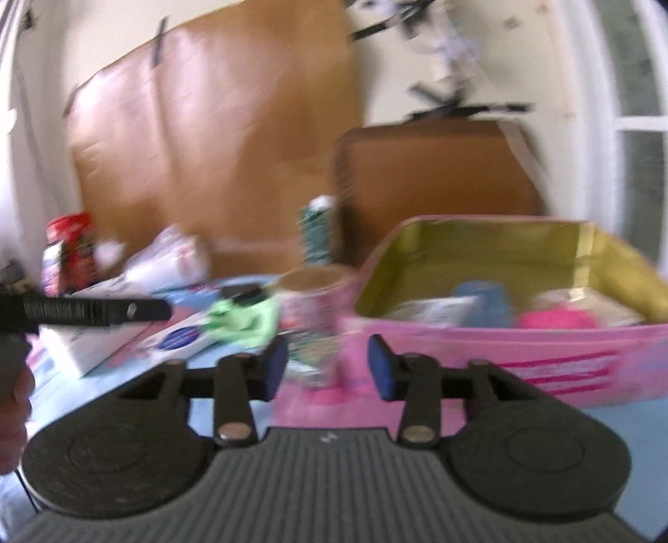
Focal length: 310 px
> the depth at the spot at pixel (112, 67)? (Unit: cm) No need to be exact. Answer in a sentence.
Relative to the camera, the spot at pixel (112, 67) sits at a depth of 49 centimetres.
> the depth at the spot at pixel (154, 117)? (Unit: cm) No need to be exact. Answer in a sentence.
Relative to the camera, the spot at pixel (154, 117) sits at a depth of 52 centimetres.
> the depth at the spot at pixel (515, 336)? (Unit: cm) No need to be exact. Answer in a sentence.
Relative to the camera, the spot at pixel (515, 336) sits at a depth of 15 centimetres.
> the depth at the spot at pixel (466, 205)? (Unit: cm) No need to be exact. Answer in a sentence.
Relative to the camera, the spot at pixel (466, 205) sits at a depth of 46 centimetres.
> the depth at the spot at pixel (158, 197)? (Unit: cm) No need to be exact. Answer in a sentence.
Relative to the camera, the spot at pixel (158, 197) sits at a depth of 59 centimetres.
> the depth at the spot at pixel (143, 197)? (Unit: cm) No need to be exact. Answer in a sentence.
Relative to the camera, the spot at pixel (143, 197) sits at a depth of 59 centimetres.
